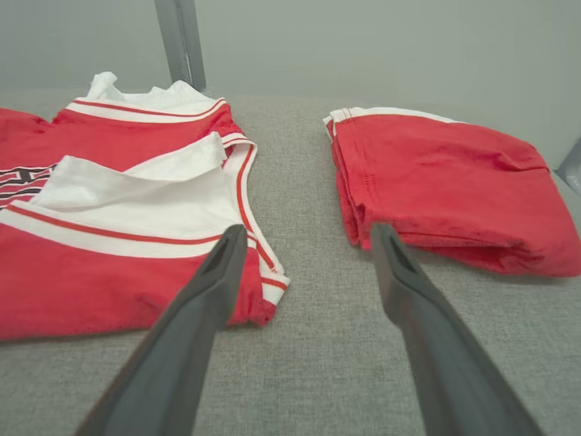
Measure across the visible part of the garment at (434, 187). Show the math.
Actual size ≈ 16.1 cm
Opposite edges: (337, 170), (568, 211)
Apparent size = √((568 - 337)² + (211 - 170)²) = 235 px
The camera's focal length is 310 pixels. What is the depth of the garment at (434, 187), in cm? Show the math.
Distance from the camera = focal length × actual size / apparent size = 310 × 16.1 / 235 = 21.2 cm
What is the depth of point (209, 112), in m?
0.306
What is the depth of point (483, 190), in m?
0.219
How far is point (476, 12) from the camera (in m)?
0.570
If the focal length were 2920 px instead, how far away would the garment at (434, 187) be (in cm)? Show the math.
Distance from the camera = focal length × actual size / apparent size = 2920 × 16.1 / 235 = 200.1 cm
